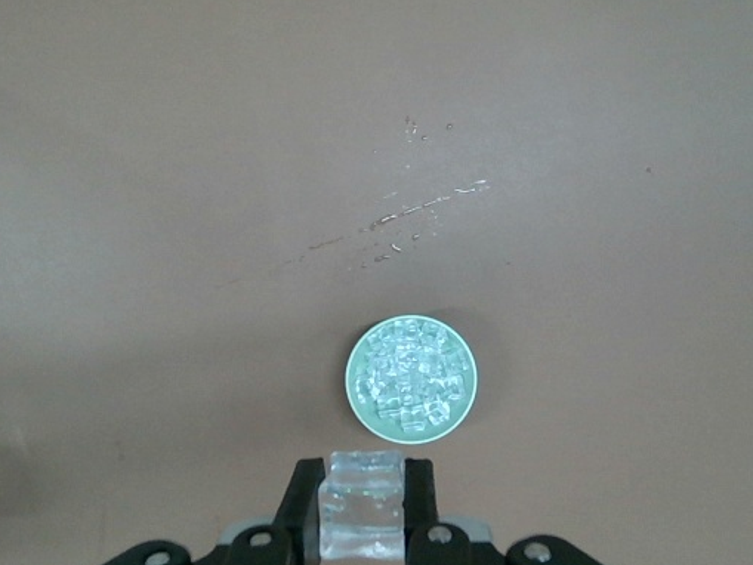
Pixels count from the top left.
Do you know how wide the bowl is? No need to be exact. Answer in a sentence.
I'd say 14 centimetres.
